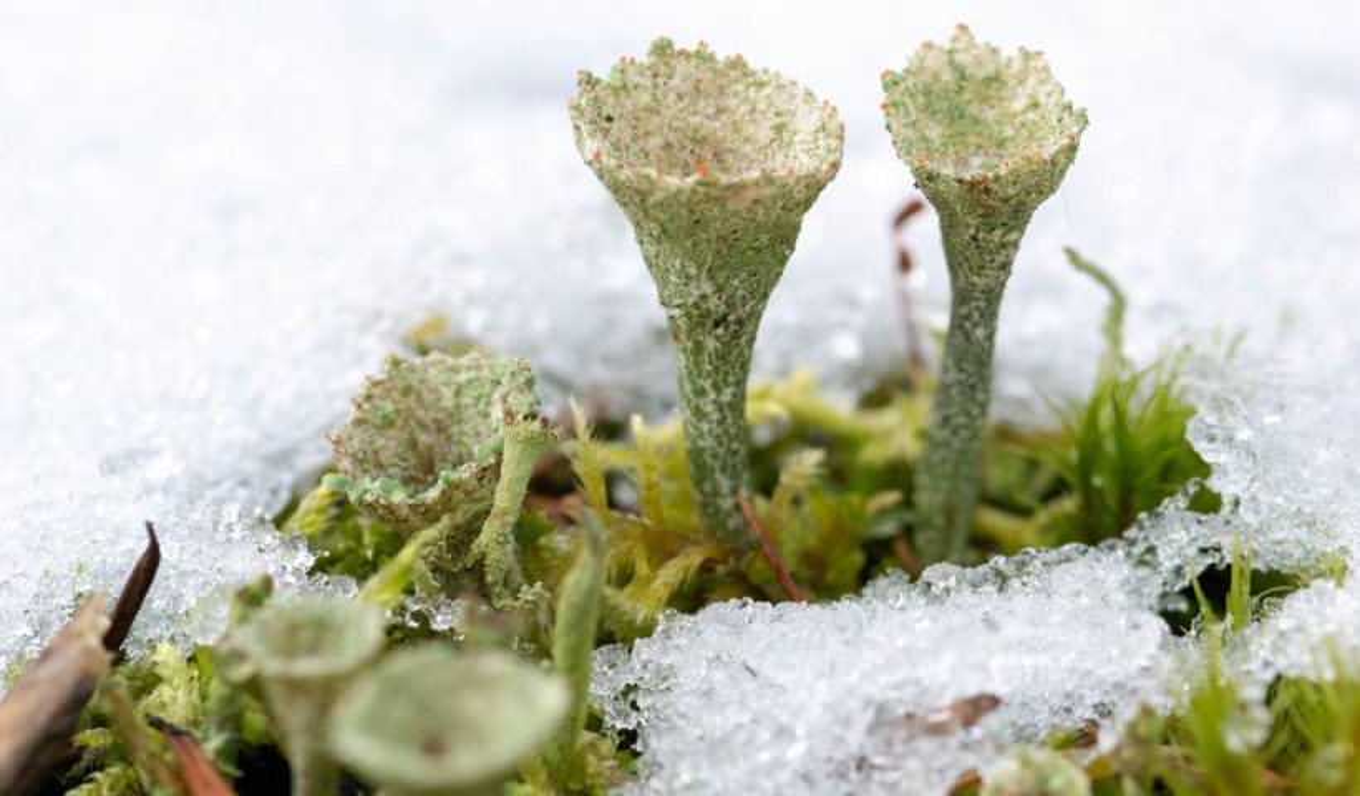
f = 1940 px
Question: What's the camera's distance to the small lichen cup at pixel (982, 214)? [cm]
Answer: Around 6.7 centimeters.

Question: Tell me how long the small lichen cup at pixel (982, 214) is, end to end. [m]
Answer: Looks like 0.018 meters.

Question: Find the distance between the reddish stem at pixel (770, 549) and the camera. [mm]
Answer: Close to 74 millimeters.

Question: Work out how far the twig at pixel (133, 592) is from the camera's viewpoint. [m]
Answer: Its depth is about 0.066 meters.

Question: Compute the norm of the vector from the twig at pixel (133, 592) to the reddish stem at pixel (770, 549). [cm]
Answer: Somewhere around 2.3 centimeters.

